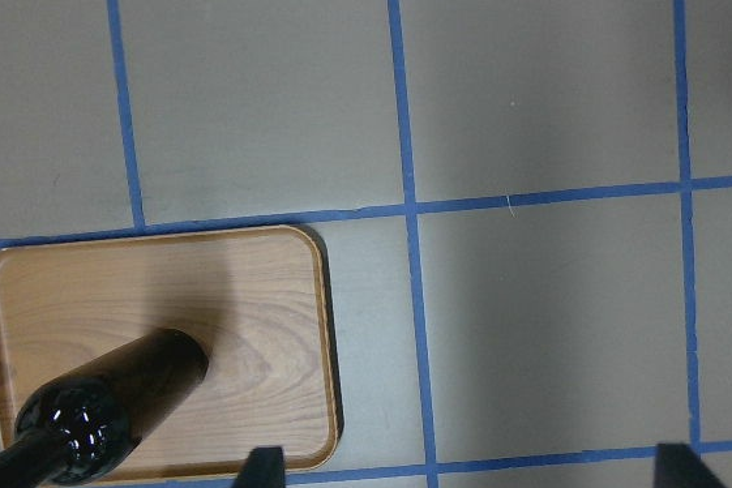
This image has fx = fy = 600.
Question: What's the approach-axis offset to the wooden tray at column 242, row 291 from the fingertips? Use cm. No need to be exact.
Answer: 38 cm

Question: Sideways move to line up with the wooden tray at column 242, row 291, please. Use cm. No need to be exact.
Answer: 17 cm left

